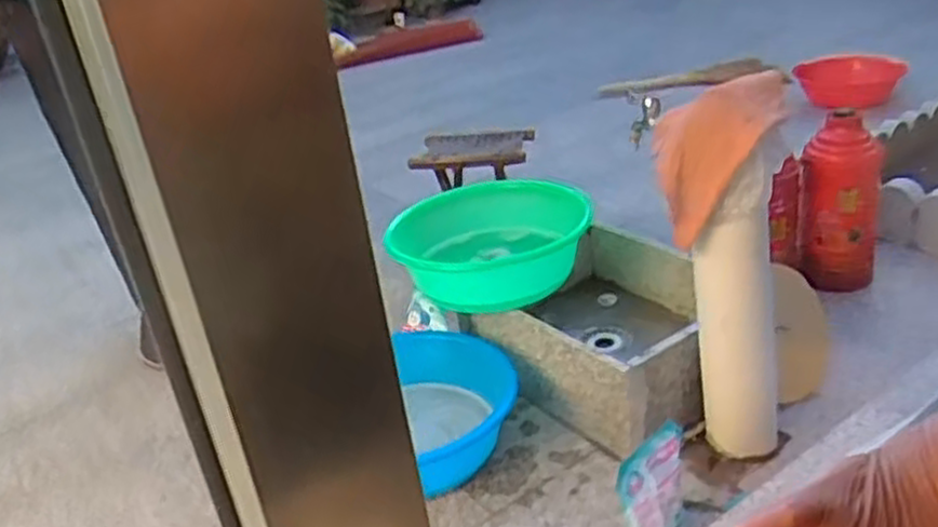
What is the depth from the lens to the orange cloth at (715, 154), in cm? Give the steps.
Edge pixels: (784, 78), (673, 236)
Actual size across the line of sight ≈ 26.7 cm
Apparent size = √((784 - 673)² + (236 - 78)²) = 193 px
Focal length ≈ 830 px
Distance from the camera = focal length × actual size / apparent size = 830 × 26.7 / 193 = 114.8 cm
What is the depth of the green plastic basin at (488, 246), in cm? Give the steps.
Edge pixels: (384, 233), (587, 233)
Actual size across the line of sight ≈ 38.6 cm
Apparent size = 587 - 384 = 203 px
Distance from the camera = focal length × actual size / apparent size = 830 × 38.6 / 203 = 157.8 cm
